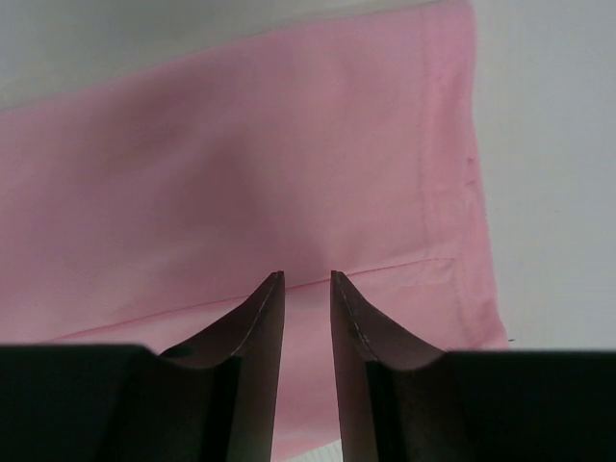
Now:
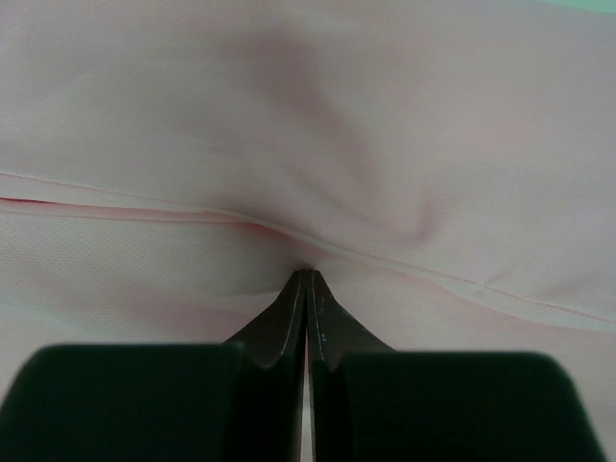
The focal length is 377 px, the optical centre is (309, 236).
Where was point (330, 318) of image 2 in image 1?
on the gripper
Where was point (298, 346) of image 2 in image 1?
on the gripper
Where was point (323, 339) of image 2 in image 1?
on the gripper
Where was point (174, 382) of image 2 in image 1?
on the gripper
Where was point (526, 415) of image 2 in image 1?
on the gripper
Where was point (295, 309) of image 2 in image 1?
on the gripper
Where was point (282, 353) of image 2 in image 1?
on the gripper
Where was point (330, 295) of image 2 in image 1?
on the gripper
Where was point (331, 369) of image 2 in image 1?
on the gripper
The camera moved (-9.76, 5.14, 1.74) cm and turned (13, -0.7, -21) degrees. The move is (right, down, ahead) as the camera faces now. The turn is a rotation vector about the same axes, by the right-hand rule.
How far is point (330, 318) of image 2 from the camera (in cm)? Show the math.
Same point in image 1: it moves with the camera, so can't triangulate
Depth by eye ≈ 9.5 cm
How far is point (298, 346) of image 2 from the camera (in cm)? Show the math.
Same point in image 1: it moves with the camera, so can't triangulate
Depth by eye ≈ 7.7 cm
